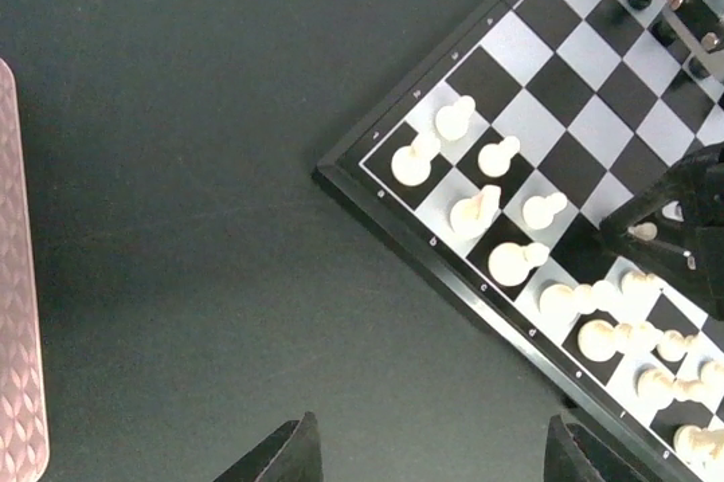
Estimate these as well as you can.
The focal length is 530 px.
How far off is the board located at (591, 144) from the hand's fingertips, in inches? 9 inches
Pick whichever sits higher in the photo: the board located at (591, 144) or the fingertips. the board located at (591, 144)
